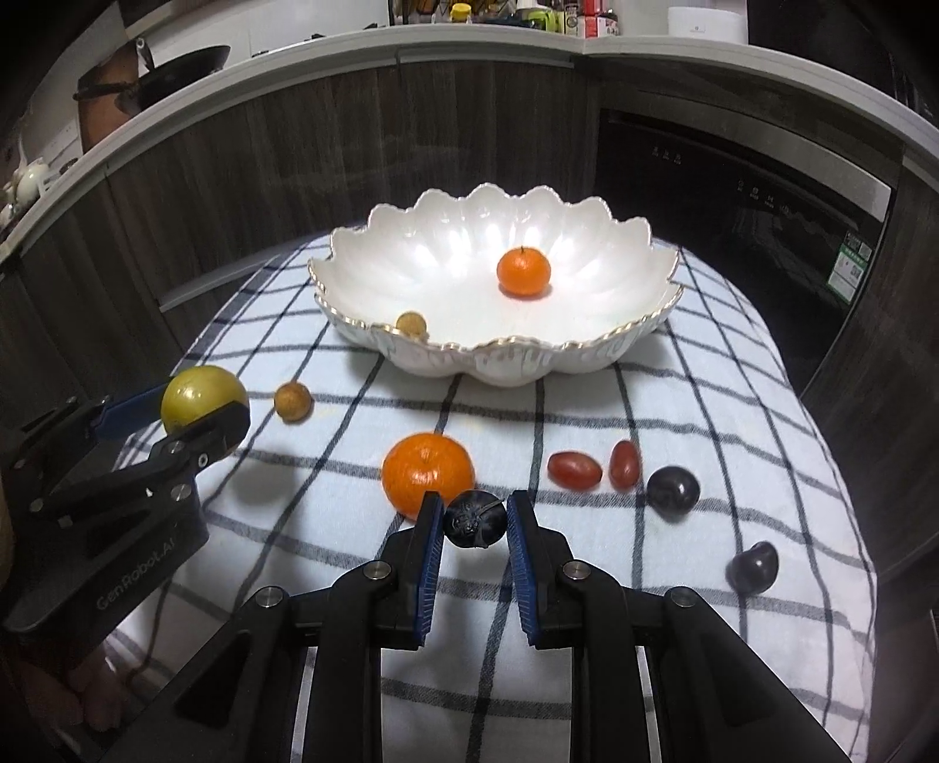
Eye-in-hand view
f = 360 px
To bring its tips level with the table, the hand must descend 5 cm.
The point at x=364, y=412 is 0 cm above the table.
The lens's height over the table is 17 cm.
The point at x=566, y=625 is 9 cm above the table.
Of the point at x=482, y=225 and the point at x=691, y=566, the point at x=482, y=225 is higher.
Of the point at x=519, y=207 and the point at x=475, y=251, the point at x=475, y=251 is lower.
